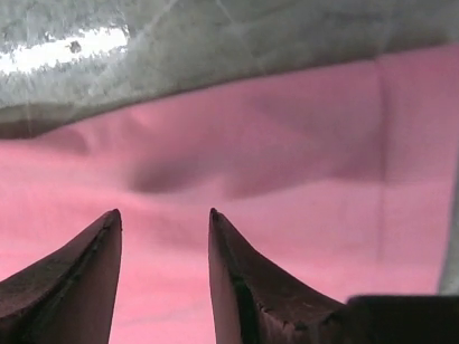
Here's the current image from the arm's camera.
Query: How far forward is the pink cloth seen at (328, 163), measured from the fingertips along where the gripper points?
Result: About 2.2 cm.
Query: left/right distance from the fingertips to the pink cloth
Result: Roughly 5.9 cm right for the pink cloth.
